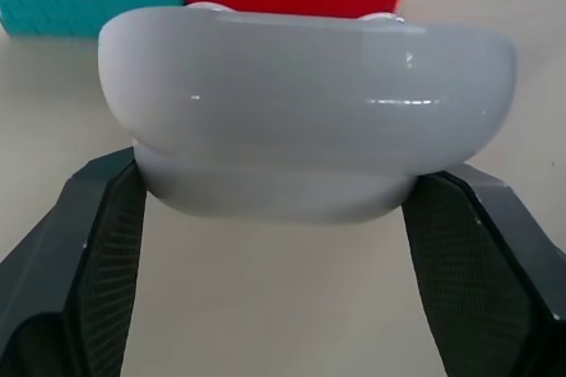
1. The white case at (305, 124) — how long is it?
The real-world length of the white case at (305, 124) comes to approximately 58 millimetres.
